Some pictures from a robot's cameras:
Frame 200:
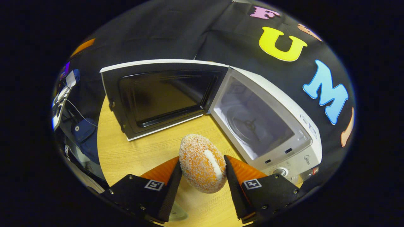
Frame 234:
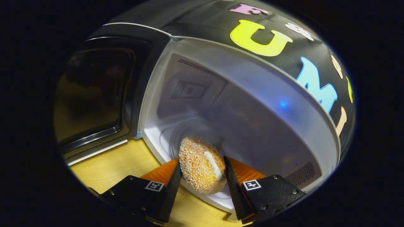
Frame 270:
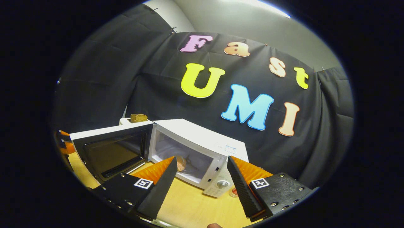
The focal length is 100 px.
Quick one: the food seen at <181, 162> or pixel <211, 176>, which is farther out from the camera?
the food seen at <181, 162>
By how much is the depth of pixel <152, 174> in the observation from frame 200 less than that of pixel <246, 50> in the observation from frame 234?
29.2 centimeters
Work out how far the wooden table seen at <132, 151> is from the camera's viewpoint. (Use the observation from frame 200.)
~22.1 centimeters
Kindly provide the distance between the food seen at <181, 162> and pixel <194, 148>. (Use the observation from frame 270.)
~15.3 centimeters
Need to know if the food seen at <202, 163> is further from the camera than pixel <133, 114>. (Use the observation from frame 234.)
no
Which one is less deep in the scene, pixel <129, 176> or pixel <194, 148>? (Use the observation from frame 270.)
pixel <129, 176>
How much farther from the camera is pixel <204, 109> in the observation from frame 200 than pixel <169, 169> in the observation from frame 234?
31.7 centimeters
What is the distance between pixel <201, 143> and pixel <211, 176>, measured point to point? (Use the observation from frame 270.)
~15.0 centimeters
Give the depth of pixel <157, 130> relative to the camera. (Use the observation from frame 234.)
~20.9 centimeters
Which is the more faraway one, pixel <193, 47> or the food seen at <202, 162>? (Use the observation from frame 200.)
pixel <193, 47>
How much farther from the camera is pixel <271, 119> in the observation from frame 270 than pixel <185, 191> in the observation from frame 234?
49.0 centimeters
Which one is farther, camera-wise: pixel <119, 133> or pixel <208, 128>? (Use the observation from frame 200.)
pixel <208, 128>
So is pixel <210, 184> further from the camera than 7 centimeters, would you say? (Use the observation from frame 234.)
yes
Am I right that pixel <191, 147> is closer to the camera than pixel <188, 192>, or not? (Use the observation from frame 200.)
yes
